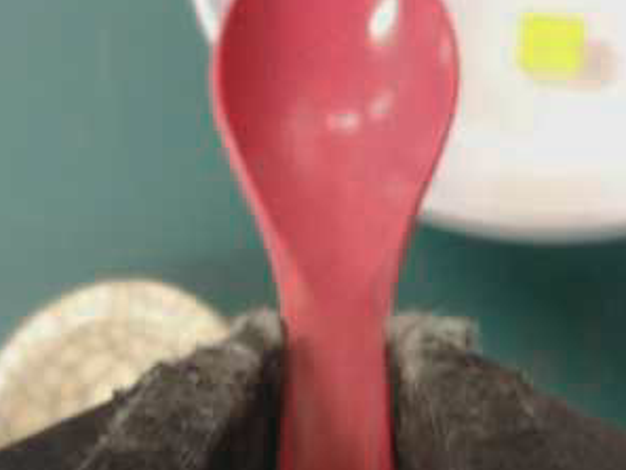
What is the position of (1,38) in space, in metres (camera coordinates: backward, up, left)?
(-0.374, 0.053, 0.084)

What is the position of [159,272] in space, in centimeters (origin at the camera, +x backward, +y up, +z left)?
(-33.6, -0.9, 3.8)

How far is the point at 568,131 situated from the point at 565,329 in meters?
0.05

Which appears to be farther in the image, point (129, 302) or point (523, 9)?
point (523, 9)

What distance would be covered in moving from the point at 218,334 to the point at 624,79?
0.12m

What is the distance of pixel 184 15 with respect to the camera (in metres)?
0.37

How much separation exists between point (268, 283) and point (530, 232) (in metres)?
0.06

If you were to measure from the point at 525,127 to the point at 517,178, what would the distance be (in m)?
0.02

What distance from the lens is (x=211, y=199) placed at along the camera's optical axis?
1.130 feet

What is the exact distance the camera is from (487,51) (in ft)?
1.12

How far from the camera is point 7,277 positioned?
1.118 feet

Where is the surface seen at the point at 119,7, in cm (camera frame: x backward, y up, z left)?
(-37.5, 6.1, 5.2)

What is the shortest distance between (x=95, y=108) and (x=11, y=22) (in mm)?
39

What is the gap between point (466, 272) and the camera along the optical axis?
0.33m

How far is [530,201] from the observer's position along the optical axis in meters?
0.31

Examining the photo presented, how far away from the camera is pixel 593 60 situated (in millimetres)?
340

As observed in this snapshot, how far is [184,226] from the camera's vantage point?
342 millimetres

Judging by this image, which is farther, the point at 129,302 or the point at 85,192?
the point at 85,192

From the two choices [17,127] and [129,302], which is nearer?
[129,302]

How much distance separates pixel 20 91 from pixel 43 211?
0.04 meters

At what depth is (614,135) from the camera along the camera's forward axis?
1.078 ft
